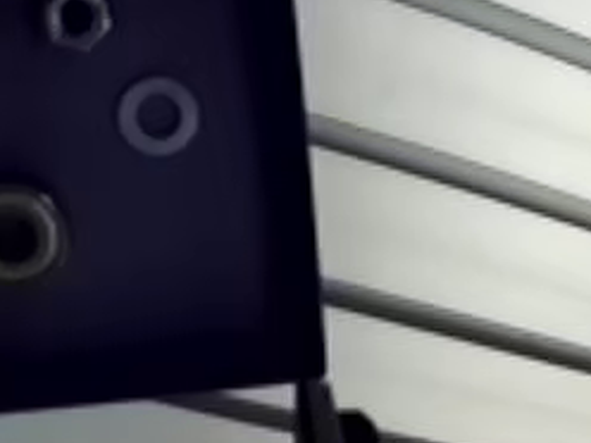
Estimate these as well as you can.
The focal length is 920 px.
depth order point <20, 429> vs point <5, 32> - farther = point <20, 429>
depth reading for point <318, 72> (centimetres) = 27
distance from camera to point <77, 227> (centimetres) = 27
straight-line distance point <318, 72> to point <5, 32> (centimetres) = 9
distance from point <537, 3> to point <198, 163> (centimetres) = 11
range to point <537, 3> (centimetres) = 27
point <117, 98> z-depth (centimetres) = 26
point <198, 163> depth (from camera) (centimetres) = 27
